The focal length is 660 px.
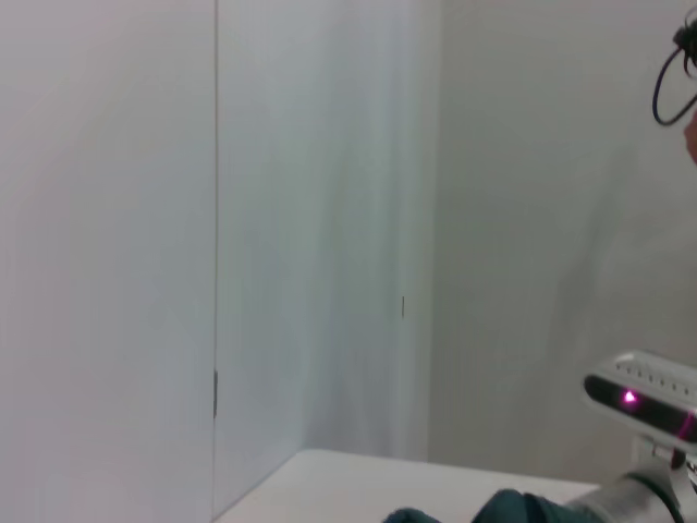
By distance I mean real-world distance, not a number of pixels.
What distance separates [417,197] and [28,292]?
1.12 m

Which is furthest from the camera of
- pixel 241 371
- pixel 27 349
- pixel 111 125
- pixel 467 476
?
pixel 467 476

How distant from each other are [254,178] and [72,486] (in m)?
0.35

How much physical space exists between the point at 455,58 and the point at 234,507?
1311mm

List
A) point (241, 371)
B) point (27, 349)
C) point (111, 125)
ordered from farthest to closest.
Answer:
point (241, 371)
point (111, 125)
point (27, 349)

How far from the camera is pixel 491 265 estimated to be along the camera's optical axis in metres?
1.68

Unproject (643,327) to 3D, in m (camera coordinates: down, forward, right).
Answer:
(0.149, 1.596, 0.719)

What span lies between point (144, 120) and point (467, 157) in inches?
49.96

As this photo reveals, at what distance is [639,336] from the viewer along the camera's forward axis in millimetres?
1599

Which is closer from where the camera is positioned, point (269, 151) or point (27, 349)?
point (27, 349)

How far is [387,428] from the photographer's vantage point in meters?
1.30

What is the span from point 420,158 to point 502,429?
28.70 inches

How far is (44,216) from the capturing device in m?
0.41

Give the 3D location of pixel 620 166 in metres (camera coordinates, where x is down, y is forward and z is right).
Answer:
(-0.234, 1.587, 0.661)

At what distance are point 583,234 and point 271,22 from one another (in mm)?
1136

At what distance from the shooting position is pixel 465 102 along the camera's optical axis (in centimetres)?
167.0

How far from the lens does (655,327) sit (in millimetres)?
1589

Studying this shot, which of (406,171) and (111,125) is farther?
(406,171)

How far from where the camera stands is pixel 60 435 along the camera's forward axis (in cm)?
43.8

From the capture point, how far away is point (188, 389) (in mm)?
587

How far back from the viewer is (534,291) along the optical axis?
165.4cm

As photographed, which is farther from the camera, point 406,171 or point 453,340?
point 453,340

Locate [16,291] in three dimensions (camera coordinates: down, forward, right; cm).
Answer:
(1.6, 39.8, -19.3)
